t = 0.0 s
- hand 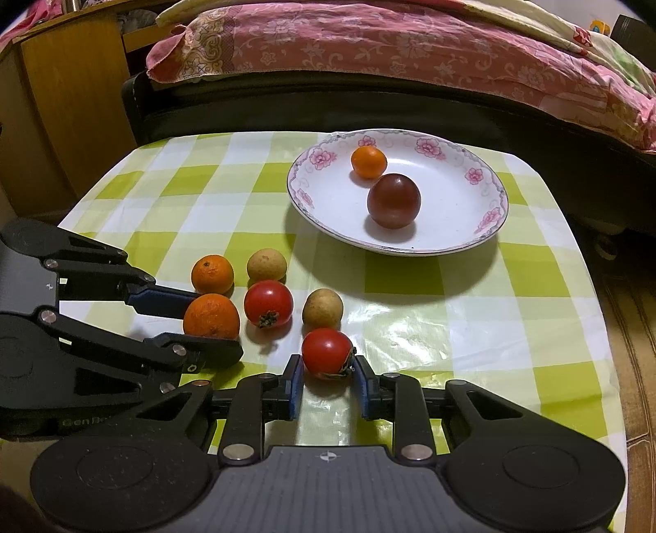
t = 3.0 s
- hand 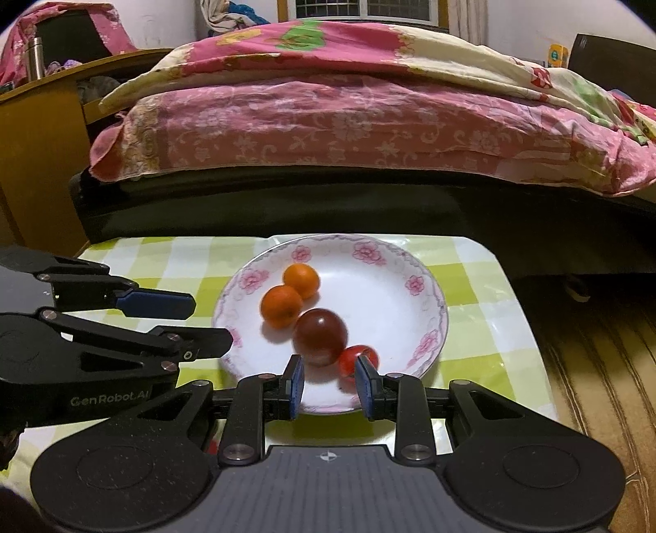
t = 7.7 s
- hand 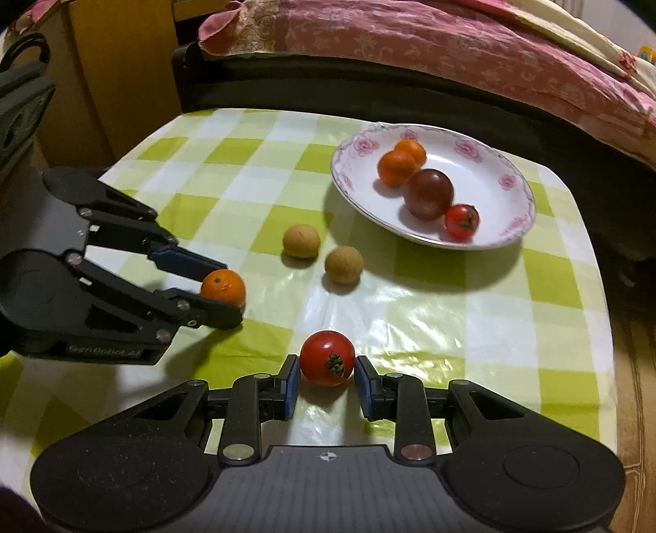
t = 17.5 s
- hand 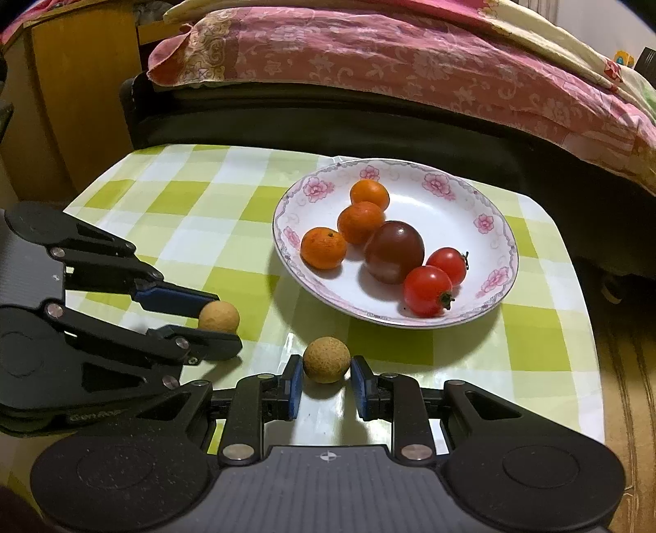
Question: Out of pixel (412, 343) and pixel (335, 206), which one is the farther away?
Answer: That's pixel (335, 206).

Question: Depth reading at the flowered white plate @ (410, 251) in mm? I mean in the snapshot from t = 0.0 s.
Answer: The camera is 175 mm from the flowered white plate @ (410, 251).

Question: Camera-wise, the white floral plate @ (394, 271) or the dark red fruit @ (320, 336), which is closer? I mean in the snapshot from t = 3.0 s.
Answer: It's the dark red fruit.

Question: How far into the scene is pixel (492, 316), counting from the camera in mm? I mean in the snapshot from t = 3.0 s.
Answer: Pixel (492, 316) sits about 244 mm away.

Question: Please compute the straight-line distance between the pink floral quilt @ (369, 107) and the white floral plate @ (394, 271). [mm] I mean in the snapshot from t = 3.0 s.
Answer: roughly 183 mm

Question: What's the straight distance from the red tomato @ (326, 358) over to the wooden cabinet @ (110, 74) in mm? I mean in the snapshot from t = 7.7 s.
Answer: ~808 mm

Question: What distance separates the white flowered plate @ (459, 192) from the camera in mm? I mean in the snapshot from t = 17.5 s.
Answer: 240 mm.

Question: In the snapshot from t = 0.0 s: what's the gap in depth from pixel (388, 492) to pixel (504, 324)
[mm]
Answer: Pixel (504, 324) is 132 mm farther back.

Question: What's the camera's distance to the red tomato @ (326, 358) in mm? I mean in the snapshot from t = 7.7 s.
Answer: The depth is 136 mm.

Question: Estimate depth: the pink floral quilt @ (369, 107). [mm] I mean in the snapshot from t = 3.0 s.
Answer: 286 mm from the camera.

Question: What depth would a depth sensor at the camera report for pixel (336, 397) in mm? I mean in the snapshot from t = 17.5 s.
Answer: 163 mm from the camera.

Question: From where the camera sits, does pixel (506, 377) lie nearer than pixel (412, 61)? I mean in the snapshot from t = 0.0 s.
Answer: yes

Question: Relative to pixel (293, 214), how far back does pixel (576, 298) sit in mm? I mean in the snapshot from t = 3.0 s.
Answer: Something like 236 mm.

